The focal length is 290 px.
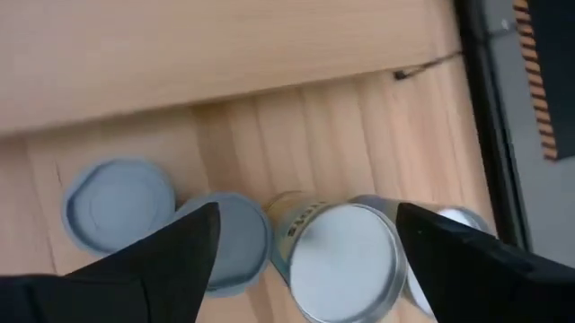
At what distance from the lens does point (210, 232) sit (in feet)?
0.31

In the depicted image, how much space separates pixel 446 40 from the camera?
29.8cm

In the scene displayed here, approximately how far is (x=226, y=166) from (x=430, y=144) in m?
0.20

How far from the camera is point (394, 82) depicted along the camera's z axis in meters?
0.27

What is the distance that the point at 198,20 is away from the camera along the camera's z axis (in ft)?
0.62

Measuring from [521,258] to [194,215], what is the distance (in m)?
0.09

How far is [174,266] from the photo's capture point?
7.1cm

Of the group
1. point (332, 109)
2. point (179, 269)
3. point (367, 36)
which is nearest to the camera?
point (179, 269)

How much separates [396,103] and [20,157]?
0.30m

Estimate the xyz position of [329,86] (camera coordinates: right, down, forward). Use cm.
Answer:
(3.9, -6.6, 25.3)

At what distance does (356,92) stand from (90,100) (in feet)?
0.66

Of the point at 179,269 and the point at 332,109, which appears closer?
the point at 179,269

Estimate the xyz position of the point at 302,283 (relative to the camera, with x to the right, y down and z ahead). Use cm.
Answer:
(0.9, 6.6, 15.8)

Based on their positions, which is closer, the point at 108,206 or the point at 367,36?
the point at 108,206

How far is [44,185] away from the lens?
0.20 m

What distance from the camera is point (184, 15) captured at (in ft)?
0.61

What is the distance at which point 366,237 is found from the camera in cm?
17.0
